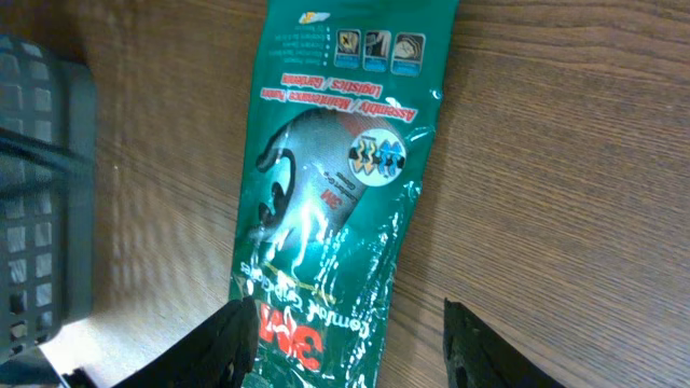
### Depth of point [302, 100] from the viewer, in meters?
Close to 0.210 meters.

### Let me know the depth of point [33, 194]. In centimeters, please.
Close to 36.2 centimeters.

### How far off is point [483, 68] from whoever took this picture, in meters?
Roughly 0.176 meters.

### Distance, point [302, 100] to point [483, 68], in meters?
Estimated: 0.101 meters.

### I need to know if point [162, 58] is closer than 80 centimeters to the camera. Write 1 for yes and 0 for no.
1

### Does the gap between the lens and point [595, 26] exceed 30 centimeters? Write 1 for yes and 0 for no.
0

